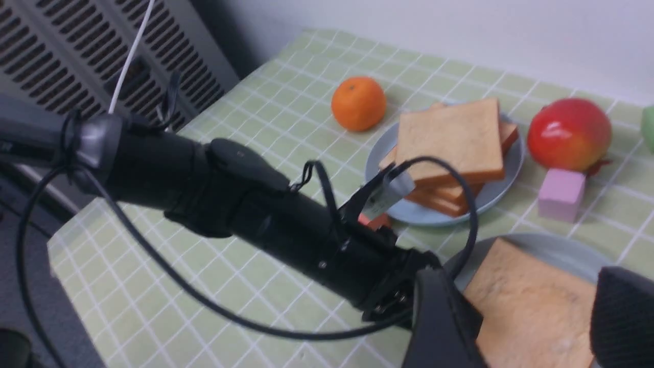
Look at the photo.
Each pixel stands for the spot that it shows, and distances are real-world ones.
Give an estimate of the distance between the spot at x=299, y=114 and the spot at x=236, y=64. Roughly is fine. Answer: Approx. 27 inches
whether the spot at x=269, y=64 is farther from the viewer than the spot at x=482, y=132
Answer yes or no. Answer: Yes
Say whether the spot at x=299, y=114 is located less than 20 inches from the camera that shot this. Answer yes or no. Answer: No
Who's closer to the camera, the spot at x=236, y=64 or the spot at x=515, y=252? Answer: The spot at x=515, y=252
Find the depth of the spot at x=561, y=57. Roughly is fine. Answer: Approx. 22 inches
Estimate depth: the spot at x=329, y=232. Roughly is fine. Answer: Approx. 15 inches
